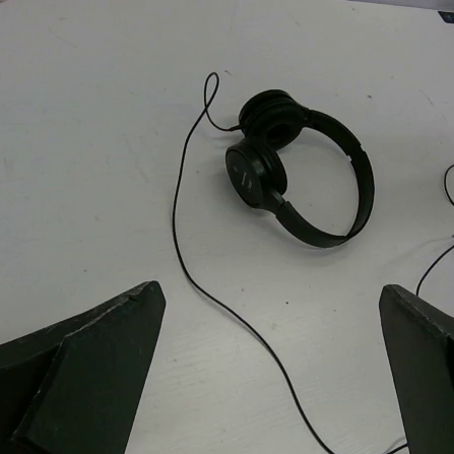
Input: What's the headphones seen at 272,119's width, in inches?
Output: About 6.8in
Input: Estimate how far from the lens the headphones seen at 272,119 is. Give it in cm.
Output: About 41.9cm
